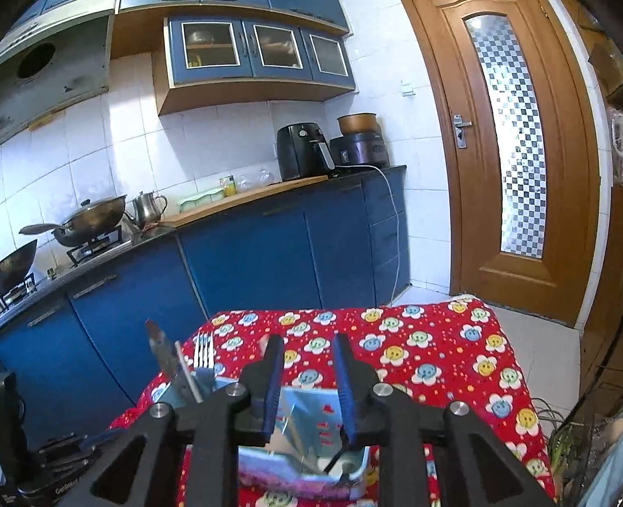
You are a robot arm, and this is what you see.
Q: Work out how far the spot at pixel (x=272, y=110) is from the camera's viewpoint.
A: about 4.4 feet
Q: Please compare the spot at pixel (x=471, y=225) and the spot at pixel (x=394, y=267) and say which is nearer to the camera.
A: the spot at pixel (x=471, y=225)
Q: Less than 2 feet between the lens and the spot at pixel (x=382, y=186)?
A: no
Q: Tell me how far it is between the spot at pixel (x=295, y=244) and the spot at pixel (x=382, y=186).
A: about 2.0 feet
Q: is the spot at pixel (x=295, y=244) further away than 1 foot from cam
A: yes
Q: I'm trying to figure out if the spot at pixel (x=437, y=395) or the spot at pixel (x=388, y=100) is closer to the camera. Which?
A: the spot at pixel (x=437, y=395)
